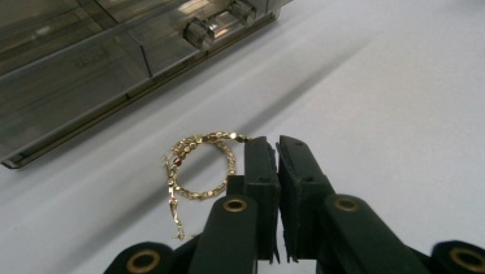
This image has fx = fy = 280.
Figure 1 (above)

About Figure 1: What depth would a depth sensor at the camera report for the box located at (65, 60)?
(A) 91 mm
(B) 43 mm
A
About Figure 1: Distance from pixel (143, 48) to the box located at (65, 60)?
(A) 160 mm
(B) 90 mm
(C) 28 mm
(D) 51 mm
C
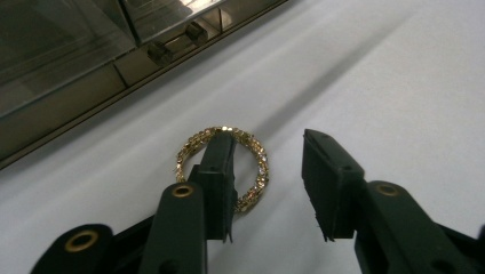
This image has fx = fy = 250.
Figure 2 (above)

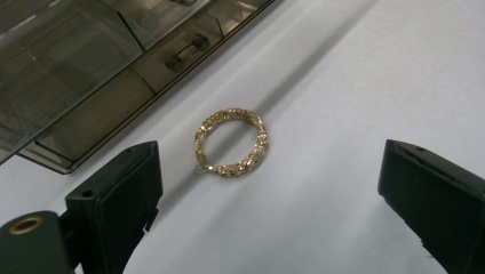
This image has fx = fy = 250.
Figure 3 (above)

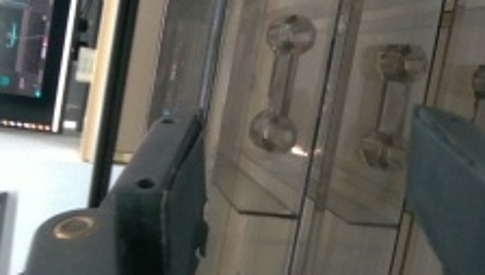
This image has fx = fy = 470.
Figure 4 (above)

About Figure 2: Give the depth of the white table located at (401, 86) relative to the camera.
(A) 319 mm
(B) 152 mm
B
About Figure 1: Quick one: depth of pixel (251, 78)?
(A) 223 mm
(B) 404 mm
A
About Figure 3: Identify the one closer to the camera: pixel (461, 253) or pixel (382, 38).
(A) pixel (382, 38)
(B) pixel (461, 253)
B
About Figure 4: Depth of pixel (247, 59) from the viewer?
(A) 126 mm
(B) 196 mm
A
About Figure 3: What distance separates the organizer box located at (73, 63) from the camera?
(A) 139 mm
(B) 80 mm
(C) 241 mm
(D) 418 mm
A
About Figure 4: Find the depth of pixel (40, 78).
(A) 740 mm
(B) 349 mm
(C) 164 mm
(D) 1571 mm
D
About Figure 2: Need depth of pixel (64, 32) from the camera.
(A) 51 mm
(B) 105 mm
B
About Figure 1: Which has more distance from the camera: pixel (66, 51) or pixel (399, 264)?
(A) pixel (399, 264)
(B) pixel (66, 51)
B
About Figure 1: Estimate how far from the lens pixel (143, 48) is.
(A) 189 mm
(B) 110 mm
B
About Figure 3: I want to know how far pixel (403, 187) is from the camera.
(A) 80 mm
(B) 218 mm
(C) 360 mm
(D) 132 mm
A
